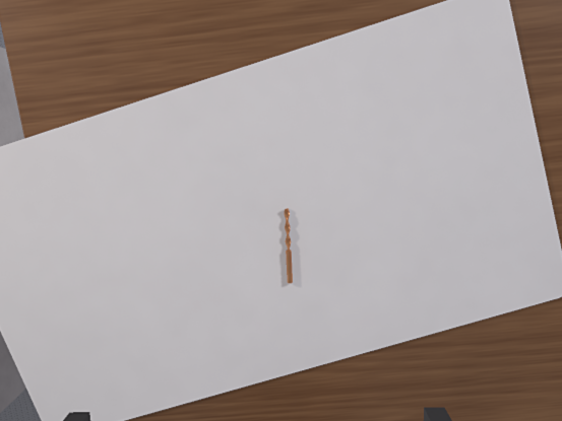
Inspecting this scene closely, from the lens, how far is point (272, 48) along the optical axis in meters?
0.286

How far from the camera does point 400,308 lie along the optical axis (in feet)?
1.024

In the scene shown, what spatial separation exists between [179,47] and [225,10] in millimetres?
36

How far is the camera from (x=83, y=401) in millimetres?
331

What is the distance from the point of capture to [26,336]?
1.058 feet

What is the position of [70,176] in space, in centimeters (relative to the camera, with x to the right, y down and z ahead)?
(-13.8, -2.3, 30.1)

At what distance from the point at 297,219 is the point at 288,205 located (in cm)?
1.1

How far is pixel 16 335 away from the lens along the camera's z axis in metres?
0.323

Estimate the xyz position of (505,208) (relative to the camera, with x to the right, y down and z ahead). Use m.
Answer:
(0.148, -0.001, 0.298)

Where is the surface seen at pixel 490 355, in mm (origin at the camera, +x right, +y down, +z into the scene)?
(148, 103, 319)

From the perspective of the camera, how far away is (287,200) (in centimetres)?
30.1

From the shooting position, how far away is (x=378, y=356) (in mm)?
321

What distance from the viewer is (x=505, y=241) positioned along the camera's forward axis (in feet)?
0.991

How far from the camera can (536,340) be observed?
0.316m
